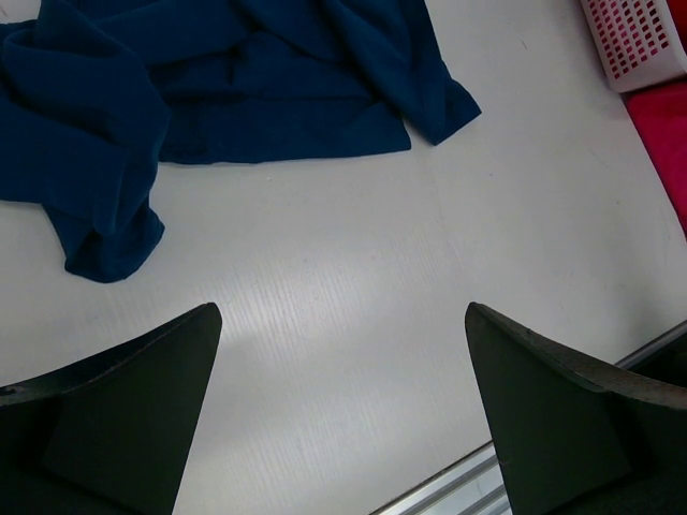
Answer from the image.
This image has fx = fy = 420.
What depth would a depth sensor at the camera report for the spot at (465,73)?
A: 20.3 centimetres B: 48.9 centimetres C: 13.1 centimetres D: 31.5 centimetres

B

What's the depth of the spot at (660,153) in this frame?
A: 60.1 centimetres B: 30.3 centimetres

A

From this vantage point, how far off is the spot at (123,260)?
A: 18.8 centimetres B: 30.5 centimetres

B

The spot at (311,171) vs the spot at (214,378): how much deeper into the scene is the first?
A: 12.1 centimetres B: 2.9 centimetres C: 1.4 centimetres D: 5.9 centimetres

D

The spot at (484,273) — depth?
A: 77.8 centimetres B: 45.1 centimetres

B

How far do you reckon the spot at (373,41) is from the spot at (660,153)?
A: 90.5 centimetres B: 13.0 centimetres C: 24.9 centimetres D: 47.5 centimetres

D

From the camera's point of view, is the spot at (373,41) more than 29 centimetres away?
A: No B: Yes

B

